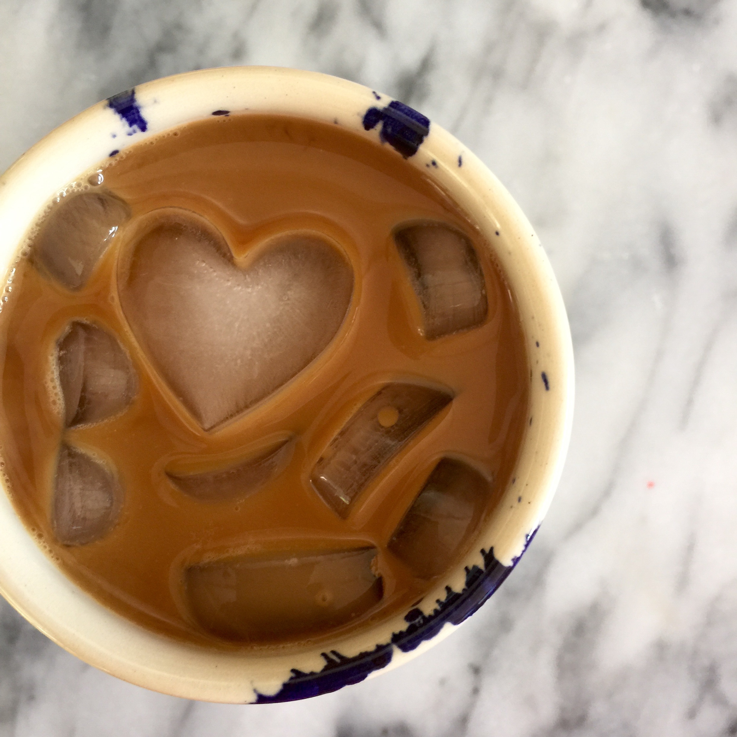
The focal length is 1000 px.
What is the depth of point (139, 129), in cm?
14.4
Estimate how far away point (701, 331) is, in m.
0.18
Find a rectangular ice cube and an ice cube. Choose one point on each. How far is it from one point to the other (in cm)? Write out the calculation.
Rectangular ice cube: at (282, 593), depth ≈ 15.3 cm
Ice cube: at (231, 310), depth ≈ 15.3 cm
Offset across the image ≈ 4.4 cm
Depth offset = 15.3 - 15.3 = 0.0 cm
Total distance = sqrt(offset across the image^2 + depth offset^2) = sqrt(4.4^2 + 0.0^2) = 4.4 cm
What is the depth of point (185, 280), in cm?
15.2
